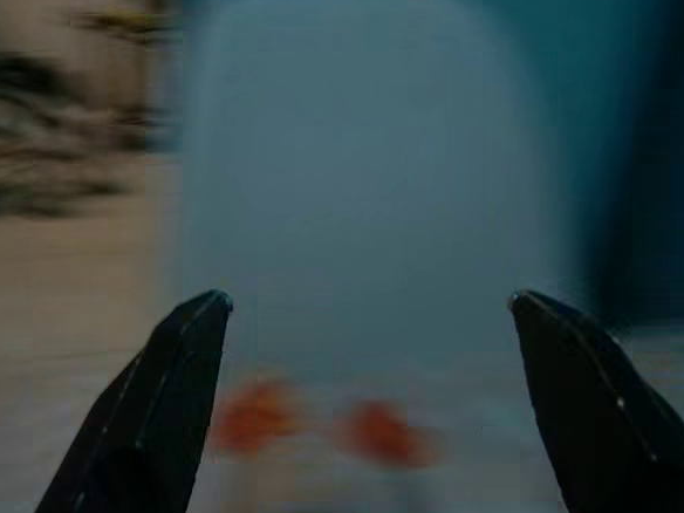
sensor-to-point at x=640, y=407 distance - 7.2 cm.
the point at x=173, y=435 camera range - 7.7 cm.
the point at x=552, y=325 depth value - 9.3 cm.
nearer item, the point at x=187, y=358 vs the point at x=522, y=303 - The point at x=187, y=358.
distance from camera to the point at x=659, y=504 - 6.6 cm.
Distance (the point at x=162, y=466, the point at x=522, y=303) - 7.9 cm.
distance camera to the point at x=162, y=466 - 7.3 cm.
